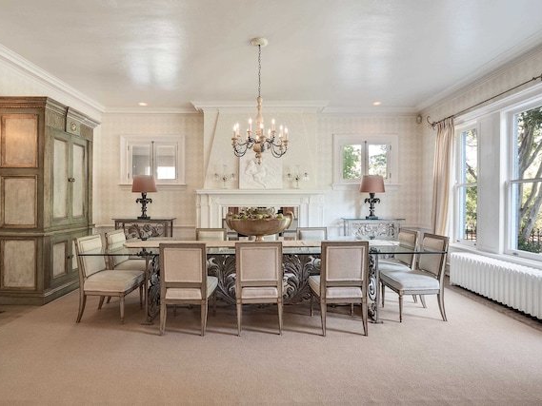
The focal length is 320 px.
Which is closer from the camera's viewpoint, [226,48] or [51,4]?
[51,4]

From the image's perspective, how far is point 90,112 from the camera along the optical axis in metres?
5.71

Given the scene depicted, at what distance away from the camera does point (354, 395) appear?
6.73 feet

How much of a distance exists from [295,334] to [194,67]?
3483 mm

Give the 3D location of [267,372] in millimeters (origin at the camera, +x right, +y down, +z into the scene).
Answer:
(-29, 1226, 2299)

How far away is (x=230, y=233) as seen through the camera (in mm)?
5677

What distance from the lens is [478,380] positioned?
223cm

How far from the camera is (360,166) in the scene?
246 inches

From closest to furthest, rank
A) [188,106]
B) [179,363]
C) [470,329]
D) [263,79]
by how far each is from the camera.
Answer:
1. [179,363]
2. [470,329]
3. [263,79]
4. [188,106]

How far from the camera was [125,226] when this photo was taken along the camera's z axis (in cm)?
562

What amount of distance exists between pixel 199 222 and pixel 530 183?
478 cm

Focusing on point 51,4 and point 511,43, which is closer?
point 51,4

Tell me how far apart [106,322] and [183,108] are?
4.15 metres

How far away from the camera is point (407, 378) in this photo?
224cm

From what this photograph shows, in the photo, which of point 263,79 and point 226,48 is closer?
point 226,48

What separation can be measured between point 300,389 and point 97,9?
3.57 metres

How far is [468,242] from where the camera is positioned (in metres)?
4.97

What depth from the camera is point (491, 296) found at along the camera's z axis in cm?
386

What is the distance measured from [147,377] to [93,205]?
15.0ft

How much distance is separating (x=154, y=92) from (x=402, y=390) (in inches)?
202

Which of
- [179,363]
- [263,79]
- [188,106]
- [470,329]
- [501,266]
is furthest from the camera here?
[188,106]

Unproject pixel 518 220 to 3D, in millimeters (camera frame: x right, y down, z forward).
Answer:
(3098, 214, 4075)

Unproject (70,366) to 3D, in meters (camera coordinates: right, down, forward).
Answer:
(-1.51, 1.23, 2.34)
